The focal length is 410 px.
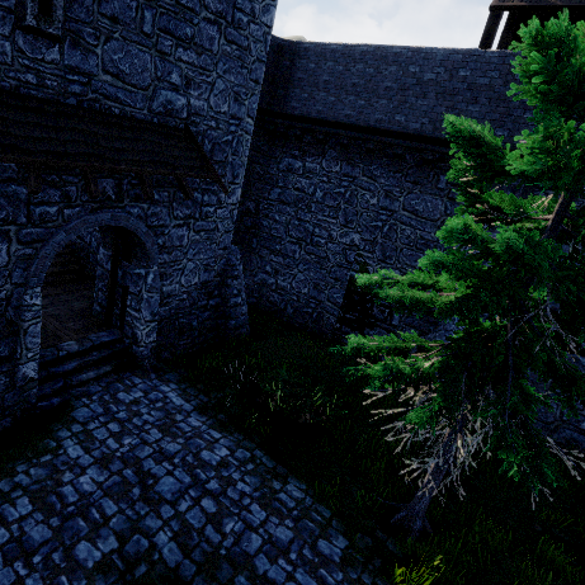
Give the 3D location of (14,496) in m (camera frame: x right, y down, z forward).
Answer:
(-4.59, 3.35, 6.45)

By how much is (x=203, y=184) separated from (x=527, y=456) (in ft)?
29.8

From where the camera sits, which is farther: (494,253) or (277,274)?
(277,274)

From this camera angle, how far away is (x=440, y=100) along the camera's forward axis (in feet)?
41.9

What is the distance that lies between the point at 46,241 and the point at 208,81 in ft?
18.0

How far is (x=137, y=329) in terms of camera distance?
1084 cm

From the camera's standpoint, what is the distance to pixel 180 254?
11.1 metres

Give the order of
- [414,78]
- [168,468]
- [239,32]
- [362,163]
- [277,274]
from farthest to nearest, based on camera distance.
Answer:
[277,274], [362,163], [414,78], [239,32], [168,468]

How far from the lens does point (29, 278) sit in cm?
754

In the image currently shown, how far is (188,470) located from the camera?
8.00 metres

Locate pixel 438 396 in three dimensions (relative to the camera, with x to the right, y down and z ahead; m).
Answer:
(1.87, 1.34, 5.62)

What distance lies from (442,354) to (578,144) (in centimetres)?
332

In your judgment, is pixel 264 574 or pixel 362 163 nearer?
pixel 264 574

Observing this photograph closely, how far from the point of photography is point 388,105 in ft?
44.4

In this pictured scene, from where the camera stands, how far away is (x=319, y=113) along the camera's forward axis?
14.8 meters

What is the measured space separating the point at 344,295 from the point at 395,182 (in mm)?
4577

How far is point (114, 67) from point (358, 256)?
10472mm

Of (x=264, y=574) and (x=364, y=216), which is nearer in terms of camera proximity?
(x=264, y=574)

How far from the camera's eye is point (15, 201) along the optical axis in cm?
683

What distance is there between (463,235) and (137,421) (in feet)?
25.0

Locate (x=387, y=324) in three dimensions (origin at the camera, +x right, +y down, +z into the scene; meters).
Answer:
(3.42, 1.11, 15.46)

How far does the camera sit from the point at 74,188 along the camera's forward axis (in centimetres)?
769

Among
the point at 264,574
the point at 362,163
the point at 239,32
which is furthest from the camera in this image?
the point at 362,163
